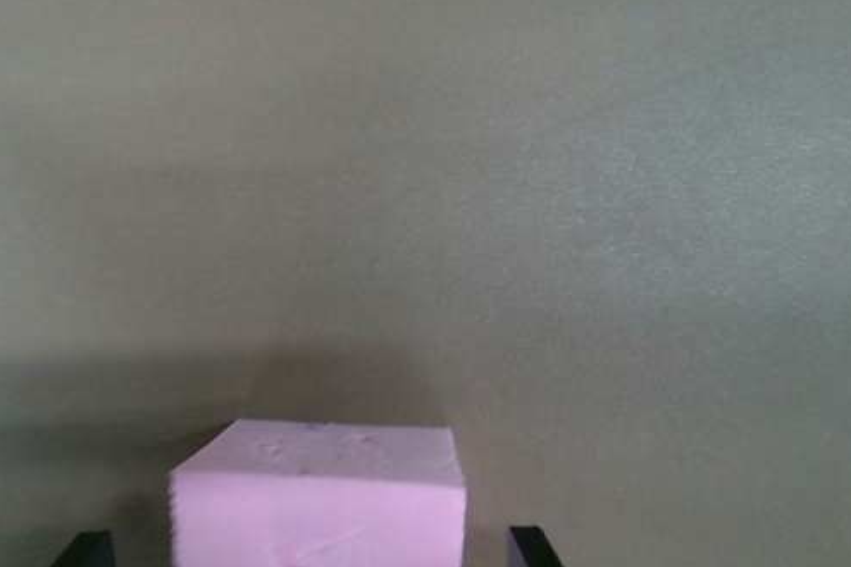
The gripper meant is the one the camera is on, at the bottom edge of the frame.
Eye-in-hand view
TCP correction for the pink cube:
0.3cm right, then 1.6cm up
